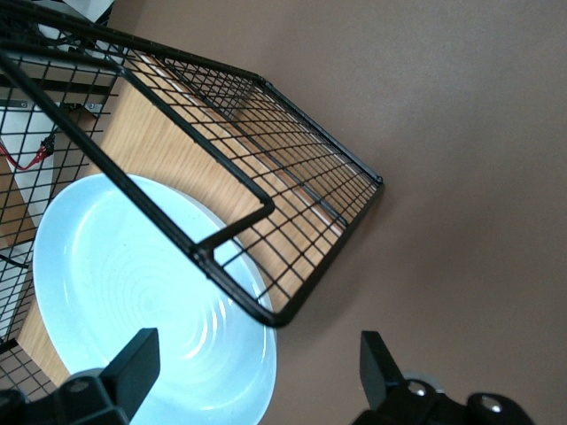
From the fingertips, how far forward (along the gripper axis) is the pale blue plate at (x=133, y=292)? 68 millimeters
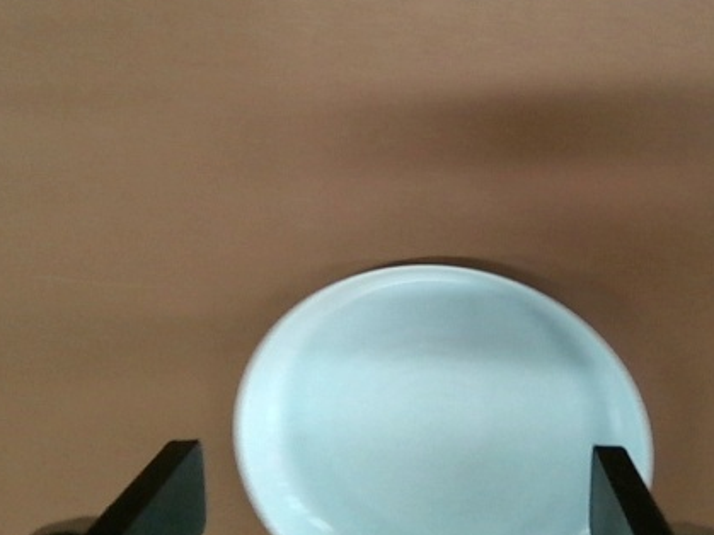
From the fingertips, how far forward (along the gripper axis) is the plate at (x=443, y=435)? 135 millimeters
